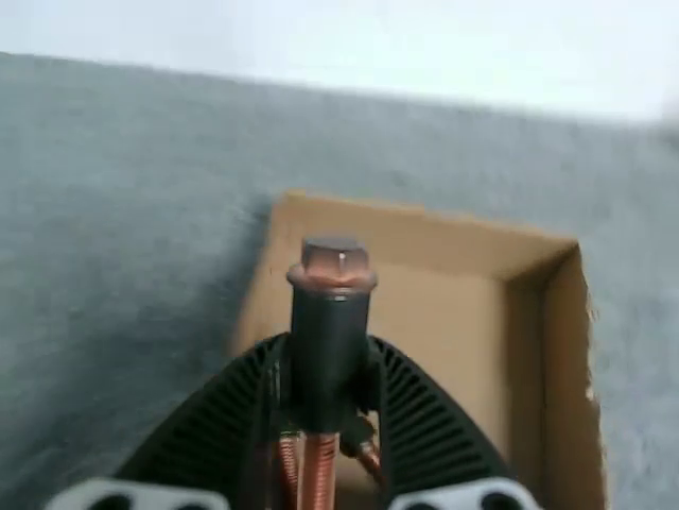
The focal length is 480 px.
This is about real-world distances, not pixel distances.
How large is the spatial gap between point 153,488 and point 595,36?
1.112 ft

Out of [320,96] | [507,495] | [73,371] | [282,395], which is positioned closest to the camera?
[507,495]

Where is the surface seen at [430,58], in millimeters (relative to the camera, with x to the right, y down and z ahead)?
(53, -134, 327)

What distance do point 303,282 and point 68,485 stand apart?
18.2 cm

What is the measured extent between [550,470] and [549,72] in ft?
0.818

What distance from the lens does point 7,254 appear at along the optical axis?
28.0 cm

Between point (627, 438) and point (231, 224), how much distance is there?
0.249 metres

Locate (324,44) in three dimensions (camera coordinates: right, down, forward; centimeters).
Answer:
(-1.9, -14.3, 32.5)

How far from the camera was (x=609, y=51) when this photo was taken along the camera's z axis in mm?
308

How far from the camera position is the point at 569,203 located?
1.085ft

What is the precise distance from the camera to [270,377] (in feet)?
0.354

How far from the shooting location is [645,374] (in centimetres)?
25.9

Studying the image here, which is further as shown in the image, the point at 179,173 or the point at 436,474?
the point at 179,173

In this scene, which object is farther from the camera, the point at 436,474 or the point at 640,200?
the point at 640,200

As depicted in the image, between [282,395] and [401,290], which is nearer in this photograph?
[282,395]

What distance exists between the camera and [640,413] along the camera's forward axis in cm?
24.6

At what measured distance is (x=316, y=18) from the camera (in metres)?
0.311

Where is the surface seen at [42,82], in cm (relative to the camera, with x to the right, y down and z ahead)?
(-23.6, -13.2, 36.4)

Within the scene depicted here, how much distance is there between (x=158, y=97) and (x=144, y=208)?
110mm

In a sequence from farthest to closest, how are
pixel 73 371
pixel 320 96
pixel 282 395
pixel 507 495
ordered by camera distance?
pixel 320 96 > pixel 73 371 > pixel 282 395 > pixel 507 495

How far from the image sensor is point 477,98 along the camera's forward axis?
0.351m

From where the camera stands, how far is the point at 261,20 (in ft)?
1.034

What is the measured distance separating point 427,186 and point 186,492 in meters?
0.286
